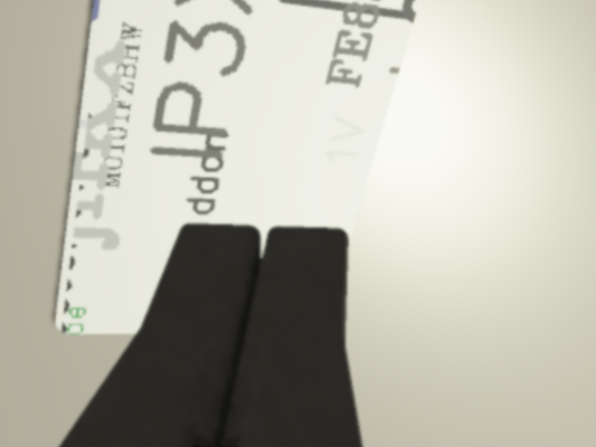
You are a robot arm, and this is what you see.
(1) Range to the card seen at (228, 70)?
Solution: 16.3 cm
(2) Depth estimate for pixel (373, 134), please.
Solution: 17.8 cm
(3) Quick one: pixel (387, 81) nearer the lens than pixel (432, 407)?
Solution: yes
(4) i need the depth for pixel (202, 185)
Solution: 17.4 cm
